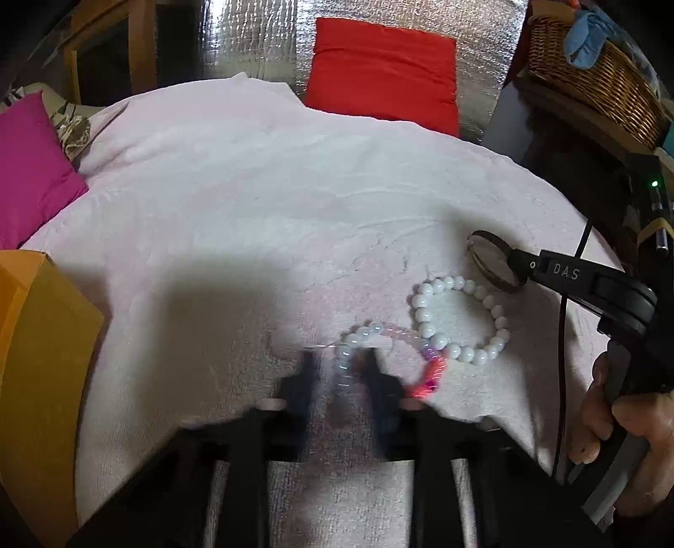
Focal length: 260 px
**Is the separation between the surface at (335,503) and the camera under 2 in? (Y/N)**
N

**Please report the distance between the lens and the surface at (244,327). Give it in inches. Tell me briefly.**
Somewhere near 5.2 in.

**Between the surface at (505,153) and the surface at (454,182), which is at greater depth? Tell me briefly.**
The surface at (505,153) is more distant.

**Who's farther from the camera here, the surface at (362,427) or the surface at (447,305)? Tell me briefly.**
That's the surface at (447,305).

